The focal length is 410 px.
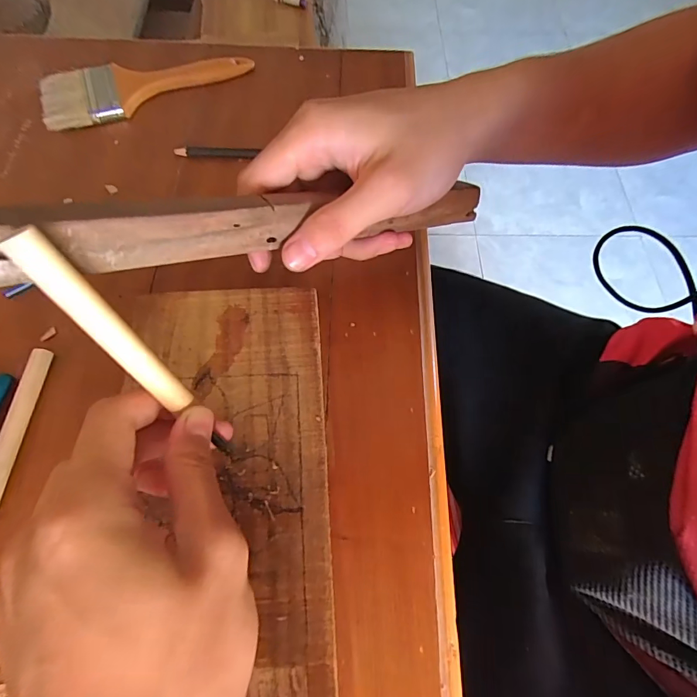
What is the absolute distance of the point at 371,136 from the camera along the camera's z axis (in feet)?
0.647

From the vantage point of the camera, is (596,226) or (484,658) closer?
(484,658)

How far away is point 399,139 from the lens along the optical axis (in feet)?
0.644

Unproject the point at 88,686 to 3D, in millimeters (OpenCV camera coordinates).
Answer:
(-67, 87, 106)

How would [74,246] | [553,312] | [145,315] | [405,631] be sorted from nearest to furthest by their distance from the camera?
[74,246]
[405,631]
[145,315]
[553,312]

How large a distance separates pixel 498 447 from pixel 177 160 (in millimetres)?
384

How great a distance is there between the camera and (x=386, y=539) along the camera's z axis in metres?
0.241

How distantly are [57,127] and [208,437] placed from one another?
357 mm

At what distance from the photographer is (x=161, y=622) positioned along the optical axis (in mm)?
116

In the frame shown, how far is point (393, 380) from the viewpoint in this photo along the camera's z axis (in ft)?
0.929

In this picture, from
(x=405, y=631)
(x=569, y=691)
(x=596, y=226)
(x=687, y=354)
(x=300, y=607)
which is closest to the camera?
(x=300, y=607)

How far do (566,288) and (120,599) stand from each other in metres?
1.245

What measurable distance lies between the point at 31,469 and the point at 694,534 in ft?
1.309

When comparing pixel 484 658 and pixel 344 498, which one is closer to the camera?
pixel 344 498

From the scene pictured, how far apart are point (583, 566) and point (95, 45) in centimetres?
67.1

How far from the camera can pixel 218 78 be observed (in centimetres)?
40.2

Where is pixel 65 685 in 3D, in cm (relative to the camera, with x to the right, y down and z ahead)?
(-7.3, 8.7, 10.6)

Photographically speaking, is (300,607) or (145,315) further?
(145,315)

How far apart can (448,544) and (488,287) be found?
0.302 metres

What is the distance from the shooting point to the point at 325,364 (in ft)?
0.930

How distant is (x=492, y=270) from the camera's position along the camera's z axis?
1.166 metres

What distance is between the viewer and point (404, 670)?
0.216m

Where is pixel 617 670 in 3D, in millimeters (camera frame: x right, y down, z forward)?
(193, 231, 295)
